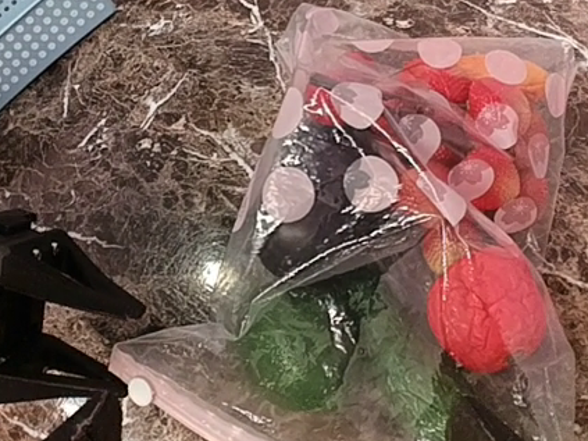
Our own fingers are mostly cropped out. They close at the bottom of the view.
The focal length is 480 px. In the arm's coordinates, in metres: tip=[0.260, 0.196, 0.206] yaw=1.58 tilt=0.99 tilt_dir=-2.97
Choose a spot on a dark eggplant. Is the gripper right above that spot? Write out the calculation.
Dark eggplant: at (317, 188)
Spot straight below the gripper: (355, 426)
Gap right in the image ≈ -0.007 m
Gap up in the image ≈ 0.107 m
Image right, in the arm's axes = (cos(yaw), sin(yaw)) = (cos(1.58), sin(1.58)) = (-0.009, 1.000)
Image up, in the arm's axes = (-sin(yaw), cos(yaw)) = (-1.000, -0.009)
Move = gap right * image right + gap up * image up = -0.007 * (-0.009, 1.000) + 0.107 * (-1.000, -0.009) = (-0.107, -0.008) m
New position = tip + move = (0.260, 0.196) + (-0.107, -0.008) = (0.153, 0.188) m
Distance to move = sqrt((-0.107)^2 + (-0.008)^2) = 0.107 m
Lined up (within 0.02 m)? 0.107 >= 0.02, so no
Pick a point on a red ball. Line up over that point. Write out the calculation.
Red ball: at (487, 308)
Spot straight below the gripper: (355, 426)
Gap right in the image ≈ 0.067 m
Gap up in the image ≈ 0.048 m
Image right, in the arm's axes = (cos(yaw), sin(yaw)) = (cos(1.58), sin(1.58)) = (-0.009, 1.000)
Image up, in the arm's axes = (-sin(yaw), cos(yaw)) = (-1.000, -0.009)
Move = gap right * image right + gap up * image up = 0.067 * (-0.009, 1.000) + 0.048 * (-1.000, -0.009) = (-0.049, 0.067) m
New position = tip + move = (0.260, 0.196) + (-0.049, 0.067) = (0.211, 0.263) m
Distance to move = sqrt((-0.049)^2 + 0.067^2) = 0.083 m
Lined up before the move (within 0.02 m)? 0.083 >= 0.02, so no
